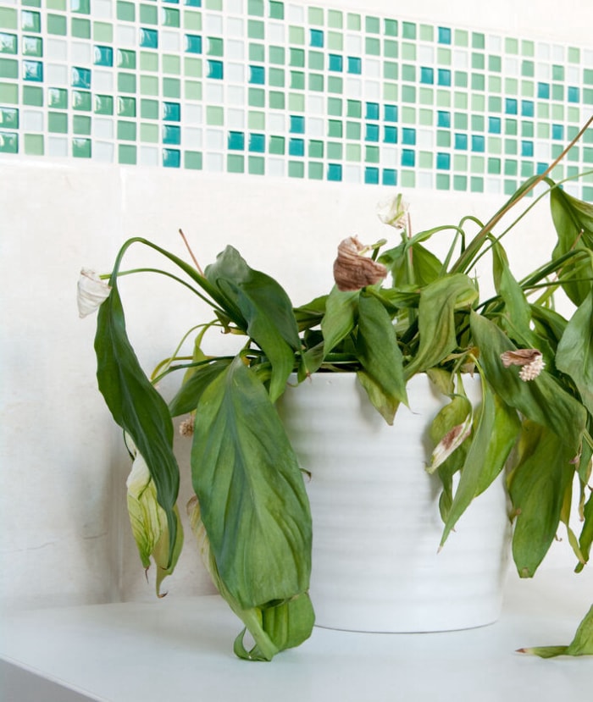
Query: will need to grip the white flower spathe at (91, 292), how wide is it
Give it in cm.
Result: 1.8 centimetres
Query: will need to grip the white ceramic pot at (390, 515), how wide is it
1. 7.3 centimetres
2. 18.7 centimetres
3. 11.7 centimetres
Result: 3
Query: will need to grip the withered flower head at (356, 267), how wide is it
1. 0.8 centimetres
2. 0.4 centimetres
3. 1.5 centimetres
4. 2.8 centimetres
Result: 4
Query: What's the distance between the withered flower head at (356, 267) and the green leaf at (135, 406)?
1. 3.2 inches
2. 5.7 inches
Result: 2
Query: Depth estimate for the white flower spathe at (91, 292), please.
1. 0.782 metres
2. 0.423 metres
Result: 1
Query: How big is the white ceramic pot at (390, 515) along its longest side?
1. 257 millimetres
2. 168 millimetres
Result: 2
